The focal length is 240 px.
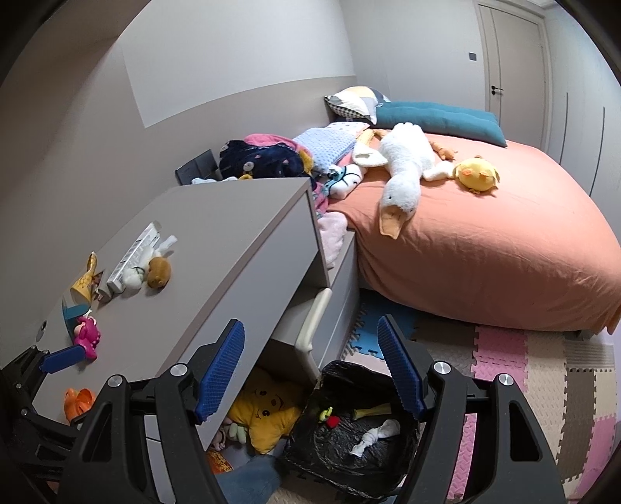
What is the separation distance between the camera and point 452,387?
0.062m

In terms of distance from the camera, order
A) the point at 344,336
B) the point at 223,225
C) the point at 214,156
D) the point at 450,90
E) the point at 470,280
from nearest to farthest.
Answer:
the point at 223,225 < the point at 470,280 < the point at 214,156 < the point at 344,336 < the point at 450,90

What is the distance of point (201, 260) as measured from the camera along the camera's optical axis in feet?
1.028

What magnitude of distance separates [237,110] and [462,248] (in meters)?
1.005

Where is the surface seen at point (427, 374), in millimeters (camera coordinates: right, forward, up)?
(43, 73, -41)

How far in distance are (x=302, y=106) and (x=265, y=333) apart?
1.385 meters

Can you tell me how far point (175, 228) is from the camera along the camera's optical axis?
40.6 cm

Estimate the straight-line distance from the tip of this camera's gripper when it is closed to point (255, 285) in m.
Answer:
0.227

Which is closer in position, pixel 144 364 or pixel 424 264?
pixel 144 364

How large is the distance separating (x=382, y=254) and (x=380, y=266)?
0.061 meters

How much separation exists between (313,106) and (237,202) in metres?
1.337

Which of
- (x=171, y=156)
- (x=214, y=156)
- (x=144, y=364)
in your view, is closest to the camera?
(x=144, y=364)

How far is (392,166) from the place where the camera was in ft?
2.892

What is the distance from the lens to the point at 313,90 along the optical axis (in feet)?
4.384

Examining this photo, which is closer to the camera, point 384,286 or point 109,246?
point 109,246

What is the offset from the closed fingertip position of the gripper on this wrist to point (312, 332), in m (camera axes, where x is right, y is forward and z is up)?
(0.004, 0.433, -0.135)

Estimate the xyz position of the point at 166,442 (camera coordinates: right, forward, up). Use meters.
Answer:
(-0.039, 0.042, -0.049)

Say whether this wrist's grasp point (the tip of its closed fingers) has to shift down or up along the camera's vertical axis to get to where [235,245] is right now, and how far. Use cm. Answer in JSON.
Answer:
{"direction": "up", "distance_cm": 5.9}

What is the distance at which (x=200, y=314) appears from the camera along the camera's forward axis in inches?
9.71

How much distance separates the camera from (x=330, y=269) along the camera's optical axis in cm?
69.8

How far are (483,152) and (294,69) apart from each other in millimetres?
1281

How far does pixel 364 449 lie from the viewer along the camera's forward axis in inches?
23.70

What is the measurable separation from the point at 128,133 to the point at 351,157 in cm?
90.2

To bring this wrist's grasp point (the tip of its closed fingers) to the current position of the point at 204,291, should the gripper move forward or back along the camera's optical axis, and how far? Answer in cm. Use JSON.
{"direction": "forward", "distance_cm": 13.8}

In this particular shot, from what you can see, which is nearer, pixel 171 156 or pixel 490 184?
pixel 171 156

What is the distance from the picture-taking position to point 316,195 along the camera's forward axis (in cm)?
79.9

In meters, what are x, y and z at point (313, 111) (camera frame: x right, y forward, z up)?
(0.018, 1.390, 1.015)
